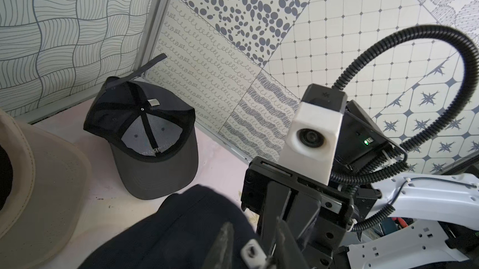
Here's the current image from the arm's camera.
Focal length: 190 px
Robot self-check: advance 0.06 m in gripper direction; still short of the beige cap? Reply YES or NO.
YES

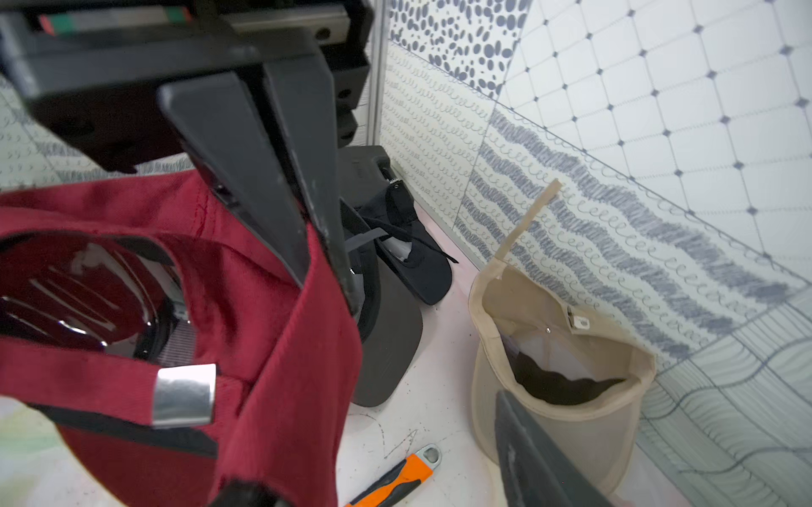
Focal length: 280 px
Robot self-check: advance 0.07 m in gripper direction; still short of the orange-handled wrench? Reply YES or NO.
YES

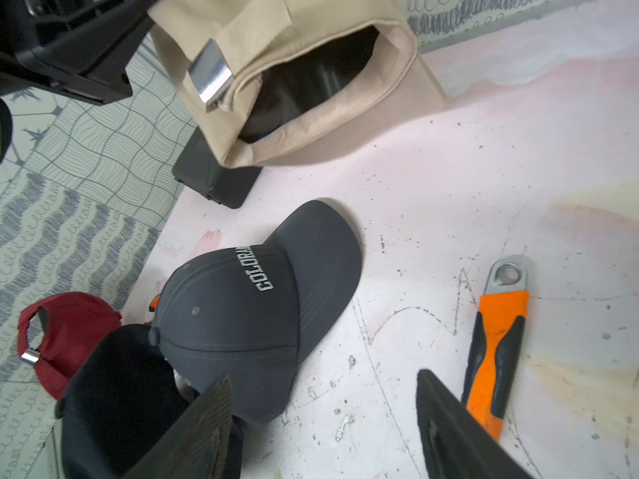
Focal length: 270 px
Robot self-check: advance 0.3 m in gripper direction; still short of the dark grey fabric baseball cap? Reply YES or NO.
NO

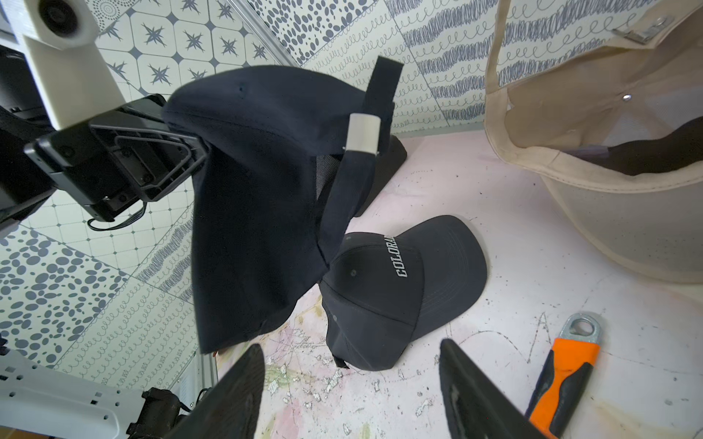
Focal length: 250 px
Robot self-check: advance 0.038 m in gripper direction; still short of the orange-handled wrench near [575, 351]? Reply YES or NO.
YES

